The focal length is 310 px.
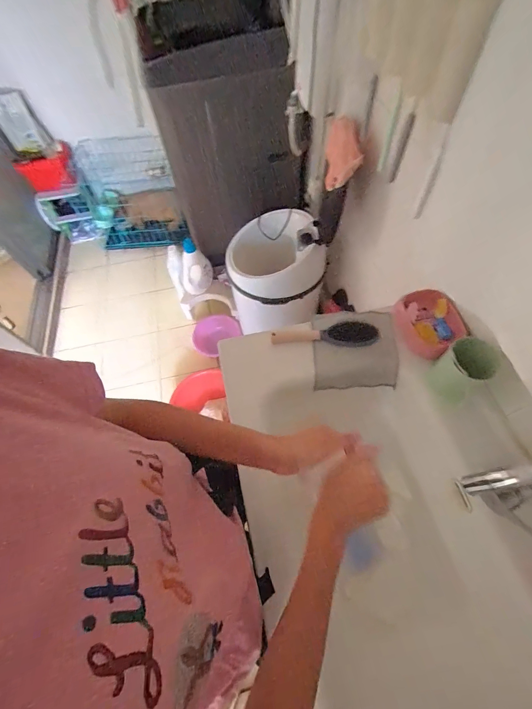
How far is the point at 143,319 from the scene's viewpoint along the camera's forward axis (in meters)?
1.911

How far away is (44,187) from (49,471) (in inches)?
82.91

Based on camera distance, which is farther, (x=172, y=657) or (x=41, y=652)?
(x=172, y=657)

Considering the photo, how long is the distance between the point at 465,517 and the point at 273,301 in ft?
2.697

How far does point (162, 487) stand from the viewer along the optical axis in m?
0.307

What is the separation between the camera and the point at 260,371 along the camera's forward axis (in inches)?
26.45

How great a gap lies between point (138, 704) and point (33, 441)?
180 mm

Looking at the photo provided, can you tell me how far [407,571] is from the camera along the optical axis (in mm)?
521

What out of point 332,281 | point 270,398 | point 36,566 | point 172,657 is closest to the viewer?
point 36,566

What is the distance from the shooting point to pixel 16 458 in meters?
0.213

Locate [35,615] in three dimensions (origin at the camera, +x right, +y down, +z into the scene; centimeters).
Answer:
(-12.9, 14.6, 17.2)

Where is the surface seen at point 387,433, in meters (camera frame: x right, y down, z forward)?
(0.249, 0.162, 0.626)

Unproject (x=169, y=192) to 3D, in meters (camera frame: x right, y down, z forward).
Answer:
(-0.609, -1.026, 1.949)

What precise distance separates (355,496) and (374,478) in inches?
1.24

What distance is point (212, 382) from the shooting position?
1.441m

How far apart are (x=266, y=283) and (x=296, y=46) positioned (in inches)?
24.45

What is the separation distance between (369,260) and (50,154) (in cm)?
167.7

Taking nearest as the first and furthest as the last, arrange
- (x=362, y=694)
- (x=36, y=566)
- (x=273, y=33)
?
(x=36, y=566), (x=362, y=694), (x=273, y=33)

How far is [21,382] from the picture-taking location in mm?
253

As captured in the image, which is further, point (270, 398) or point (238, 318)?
point (238, 318)

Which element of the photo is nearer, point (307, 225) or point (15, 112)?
point (307, 225)

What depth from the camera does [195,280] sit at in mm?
1562

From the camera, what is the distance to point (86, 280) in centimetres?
192.0
